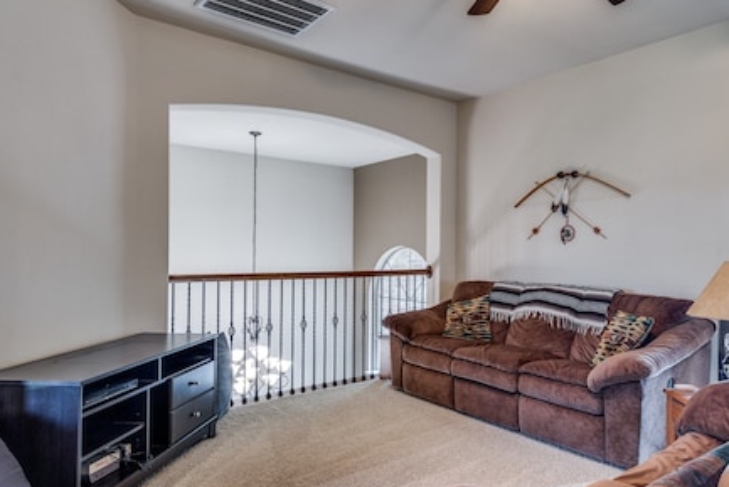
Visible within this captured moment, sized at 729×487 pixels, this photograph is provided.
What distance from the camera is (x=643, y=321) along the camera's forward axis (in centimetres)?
281

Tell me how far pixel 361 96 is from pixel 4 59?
2495 millimetres

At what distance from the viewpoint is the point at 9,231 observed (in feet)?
7.98

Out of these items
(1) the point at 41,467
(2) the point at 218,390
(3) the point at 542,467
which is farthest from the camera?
(2) the point at 218,390

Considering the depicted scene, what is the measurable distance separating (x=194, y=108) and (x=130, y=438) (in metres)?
2.19

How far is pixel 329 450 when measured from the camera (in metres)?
2.88

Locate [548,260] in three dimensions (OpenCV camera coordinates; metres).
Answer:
(1.62, 0.15, 4.00)

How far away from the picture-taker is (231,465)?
2732 millimetres

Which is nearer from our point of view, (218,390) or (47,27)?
(47,27)

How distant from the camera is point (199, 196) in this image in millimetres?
6936

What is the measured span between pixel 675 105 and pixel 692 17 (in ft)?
1.84

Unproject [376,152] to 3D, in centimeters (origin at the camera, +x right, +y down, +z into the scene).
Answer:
(21, -128, 679)

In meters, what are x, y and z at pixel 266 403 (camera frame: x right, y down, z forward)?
(-0.73, 1.25, 3.81)

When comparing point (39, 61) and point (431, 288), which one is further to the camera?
point (431, 288)

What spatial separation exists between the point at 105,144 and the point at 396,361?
2.62 m

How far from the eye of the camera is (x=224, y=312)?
7404mm

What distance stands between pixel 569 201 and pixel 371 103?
1.95 meters

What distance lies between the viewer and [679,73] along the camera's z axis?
3107mm

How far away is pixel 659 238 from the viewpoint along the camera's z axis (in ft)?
10.5

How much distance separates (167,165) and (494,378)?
2.65 meters

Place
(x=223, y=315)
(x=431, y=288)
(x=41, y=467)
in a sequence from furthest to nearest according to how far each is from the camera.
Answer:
1. (x=223, y=315)
2. (x=431, y=288)
3. (x=41, y=467)

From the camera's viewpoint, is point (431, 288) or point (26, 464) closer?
point (26, 464)

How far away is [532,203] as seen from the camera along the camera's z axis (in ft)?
13.6
